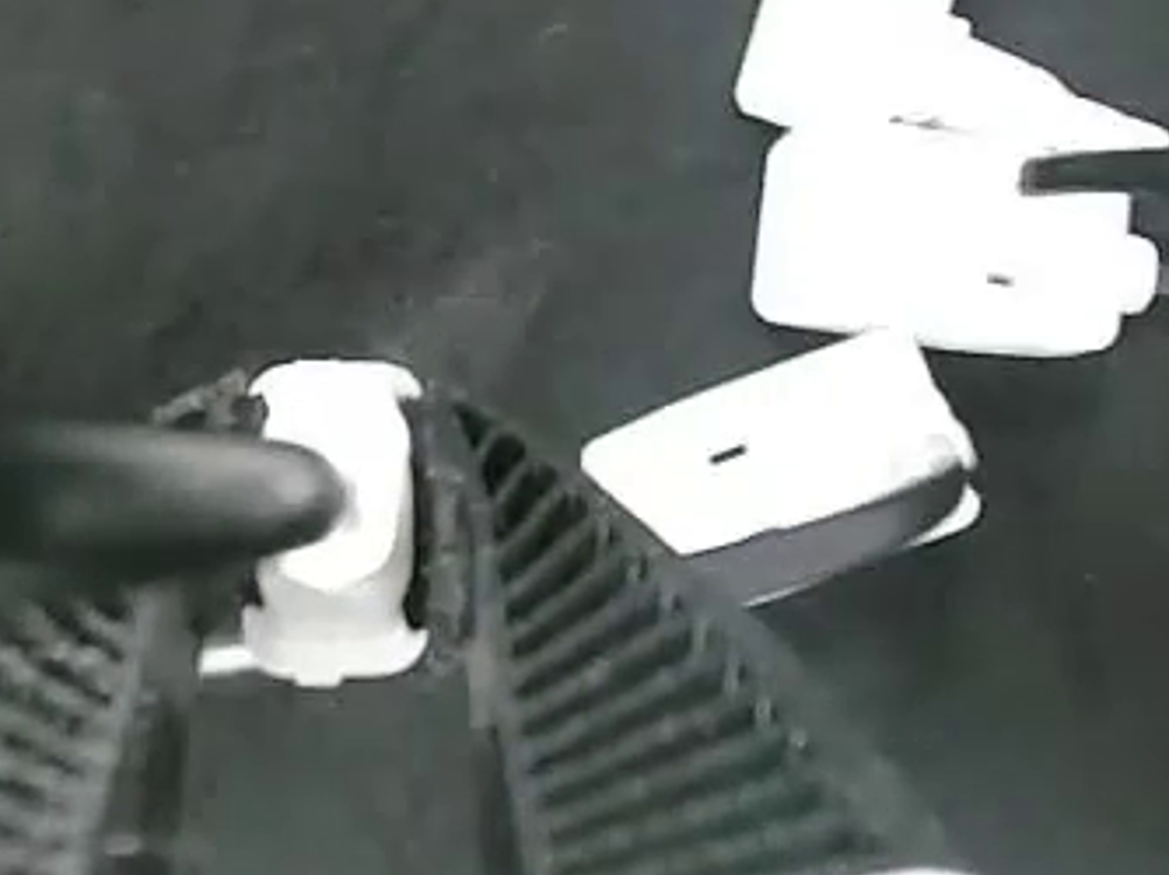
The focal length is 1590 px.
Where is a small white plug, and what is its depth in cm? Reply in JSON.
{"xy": [337, 589], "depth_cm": 12.4}
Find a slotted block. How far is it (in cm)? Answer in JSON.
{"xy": [771, 446], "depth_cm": 22.6}
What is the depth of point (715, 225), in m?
0.247
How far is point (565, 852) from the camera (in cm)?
8.6
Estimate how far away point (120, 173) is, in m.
0.246
